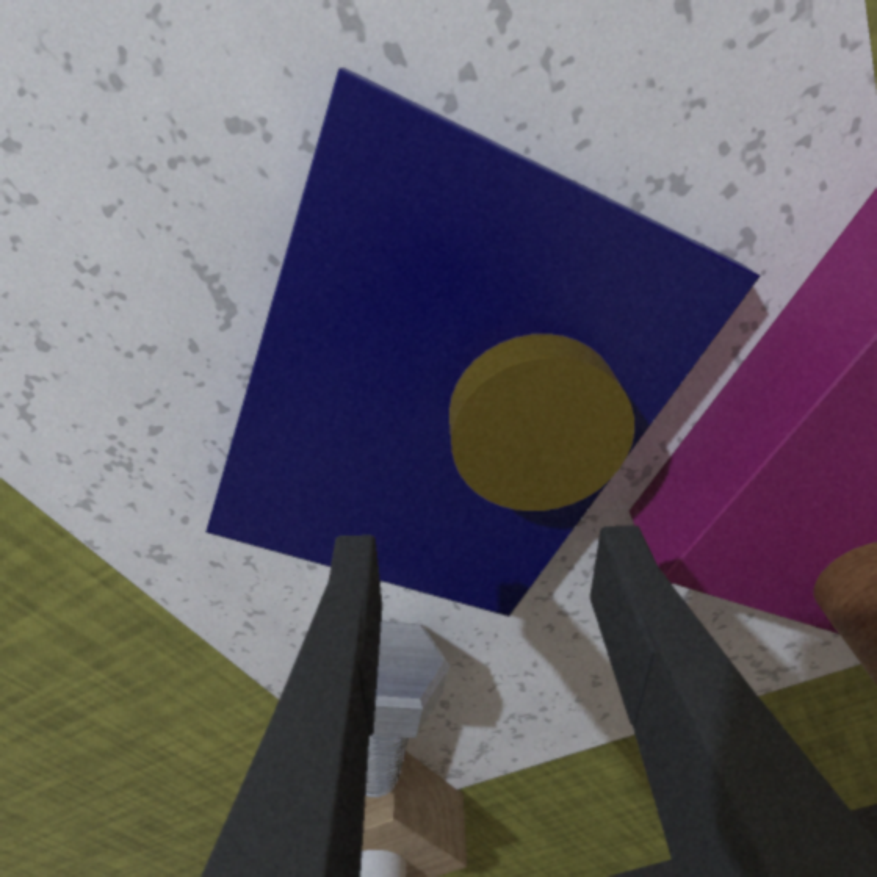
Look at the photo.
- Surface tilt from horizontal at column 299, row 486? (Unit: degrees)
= 0
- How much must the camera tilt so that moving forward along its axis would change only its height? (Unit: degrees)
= 33
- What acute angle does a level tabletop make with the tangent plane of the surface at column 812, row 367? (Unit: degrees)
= 90
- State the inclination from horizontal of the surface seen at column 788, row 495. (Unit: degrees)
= 0
